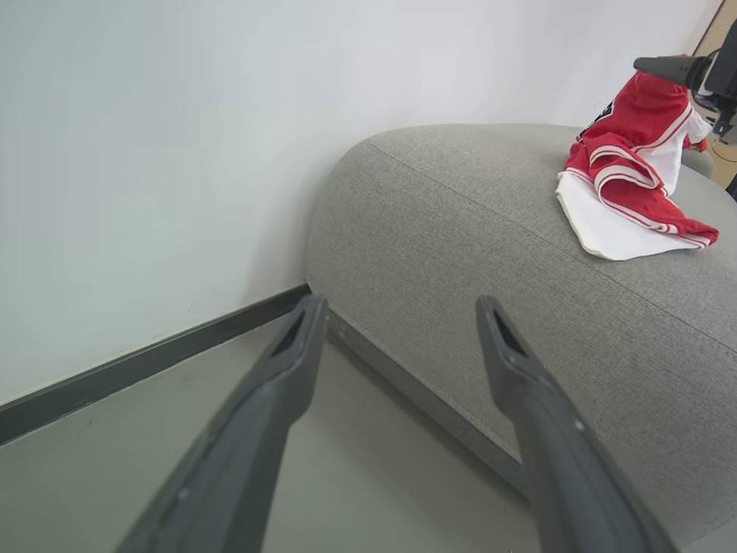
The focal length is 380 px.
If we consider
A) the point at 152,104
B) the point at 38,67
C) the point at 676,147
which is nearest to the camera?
the point at 38,67

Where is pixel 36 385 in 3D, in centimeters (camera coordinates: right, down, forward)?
(-34.2, 11.2, 38.6)

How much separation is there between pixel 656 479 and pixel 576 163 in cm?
33.5

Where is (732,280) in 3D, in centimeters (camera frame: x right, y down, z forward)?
(34.3, 0.3, 31.1)

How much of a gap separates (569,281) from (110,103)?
41.2 centimetres

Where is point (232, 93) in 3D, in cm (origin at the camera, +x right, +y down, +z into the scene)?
(-13.2, -17.9, 37.5)

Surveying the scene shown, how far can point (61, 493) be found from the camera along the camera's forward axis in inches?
13.97

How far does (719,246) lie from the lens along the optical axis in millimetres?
366

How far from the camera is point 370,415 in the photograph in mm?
513

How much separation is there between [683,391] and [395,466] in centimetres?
33.0

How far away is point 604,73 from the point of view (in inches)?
41.24

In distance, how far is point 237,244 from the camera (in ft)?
1.598

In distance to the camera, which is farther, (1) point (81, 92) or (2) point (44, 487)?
(2) point (44, 487)

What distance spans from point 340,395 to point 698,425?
16.01 inches

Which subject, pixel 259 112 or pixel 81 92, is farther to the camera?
pixel 259 112

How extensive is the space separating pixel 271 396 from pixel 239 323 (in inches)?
20.16

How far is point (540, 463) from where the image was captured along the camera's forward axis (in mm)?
75

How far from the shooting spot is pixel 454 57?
0.578 metres

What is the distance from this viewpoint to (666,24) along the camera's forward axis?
1.049m

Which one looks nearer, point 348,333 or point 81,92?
point 81,92

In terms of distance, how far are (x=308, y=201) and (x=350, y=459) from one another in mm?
350

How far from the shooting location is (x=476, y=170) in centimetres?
39.8

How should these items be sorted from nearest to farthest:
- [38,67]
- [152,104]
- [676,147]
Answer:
[38,67] → [152,104] → [676,147]
